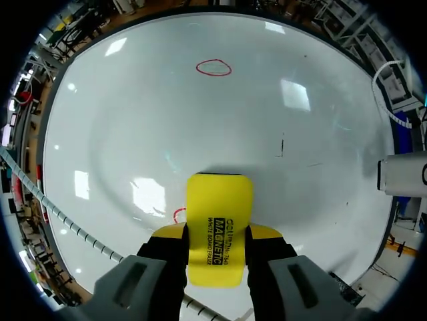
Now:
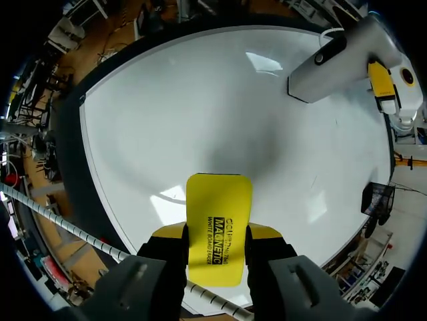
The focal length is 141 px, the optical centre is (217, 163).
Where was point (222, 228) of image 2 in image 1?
moved
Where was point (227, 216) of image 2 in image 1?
moved
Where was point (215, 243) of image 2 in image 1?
moved
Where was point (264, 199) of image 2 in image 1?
[99, 194]
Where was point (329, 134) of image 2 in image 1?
[246, 159]
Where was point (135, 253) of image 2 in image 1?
[44, 185]
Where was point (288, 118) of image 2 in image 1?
[162, 106]
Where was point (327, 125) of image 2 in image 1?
[249, 141]
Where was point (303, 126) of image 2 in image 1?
[183, 125]
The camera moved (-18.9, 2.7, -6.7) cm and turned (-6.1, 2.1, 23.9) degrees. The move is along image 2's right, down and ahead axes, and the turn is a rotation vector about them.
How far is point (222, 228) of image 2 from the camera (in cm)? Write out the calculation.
Same point in image 1: it moved, so can't triangulate
Depth by eye ≈ 9.3 cm
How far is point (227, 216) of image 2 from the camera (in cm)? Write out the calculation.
Same point in image 1: it moved, so can't triangulate
Depth by eye ≈ 9.3 cm
